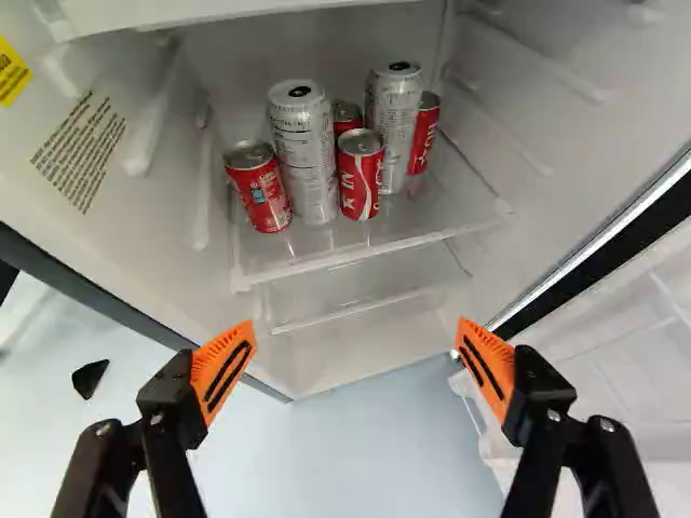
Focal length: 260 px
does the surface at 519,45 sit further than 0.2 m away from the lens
Yes

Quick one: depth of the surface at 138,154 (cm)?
17.2 cm

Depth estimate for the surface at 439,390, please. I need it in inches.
23.0 in

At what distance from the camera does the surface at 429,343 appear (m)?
0.649 m

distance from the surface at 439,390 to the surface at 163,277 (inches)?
23.0 in

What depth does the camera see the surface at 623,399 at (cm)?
23.5 cm

